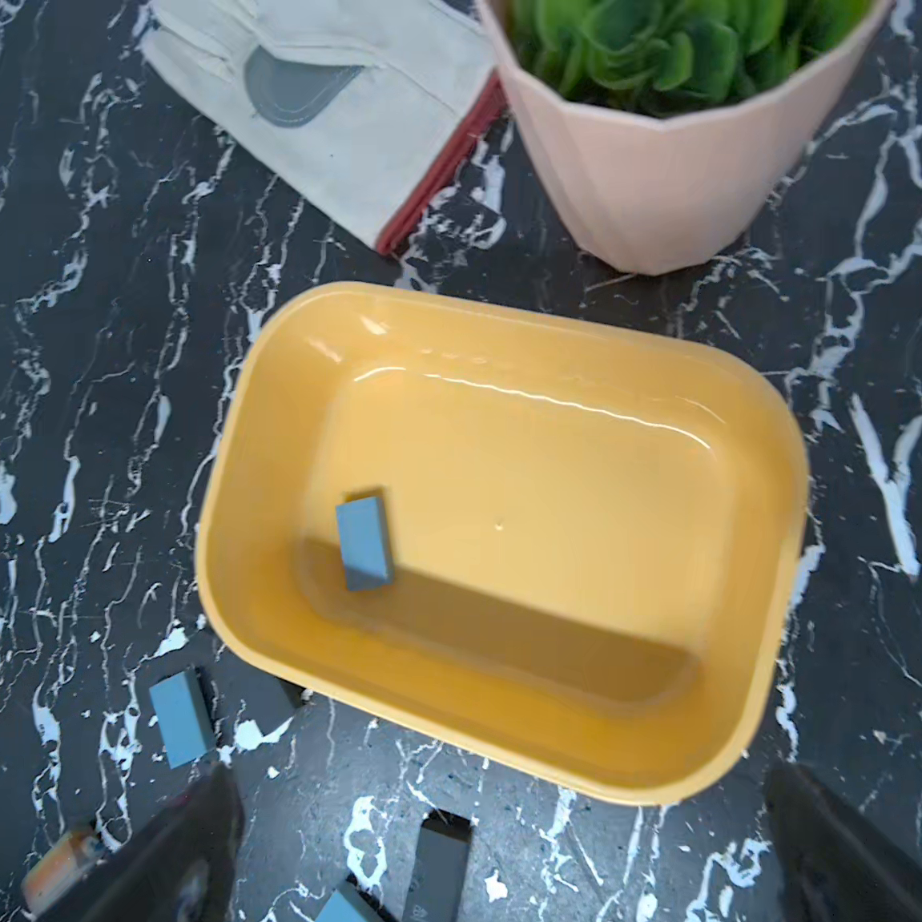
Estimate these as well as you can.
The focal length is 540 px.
When the storage box @ [244, 514] is dragged toward the photo's centre, which side of it trails, left or right?
A. right
B. left
B.
Sweeping sideways from the photo's centre, which direction gets you to the storage box @ [244, 514] before you hit the edge, right or left?
A. right
B. left
B.
If the eraser slid a bit rightward in the camera's view, would the room between it and the gripper become smaller or larger?
A. larger
B. smaller
B.
